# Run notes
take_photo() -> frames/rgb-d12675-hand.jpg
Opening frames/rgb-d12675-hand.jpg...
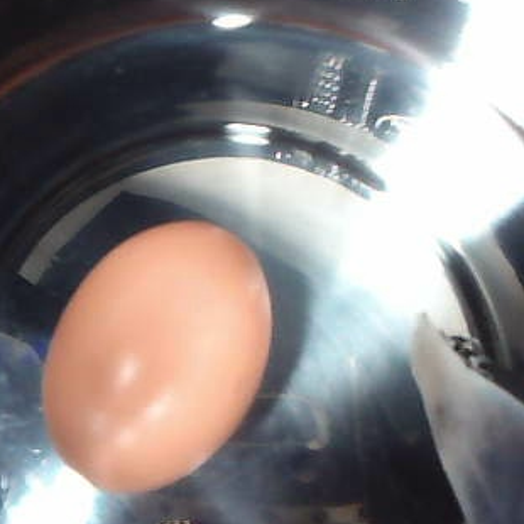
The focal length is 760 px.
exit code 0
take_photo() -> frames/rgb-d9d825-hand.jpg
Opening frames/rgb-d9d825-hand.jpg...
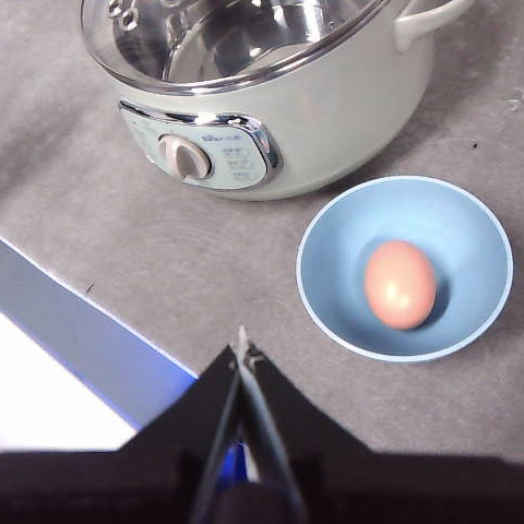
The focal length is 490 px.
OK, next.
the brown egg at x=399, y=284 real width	4.4 centimetres
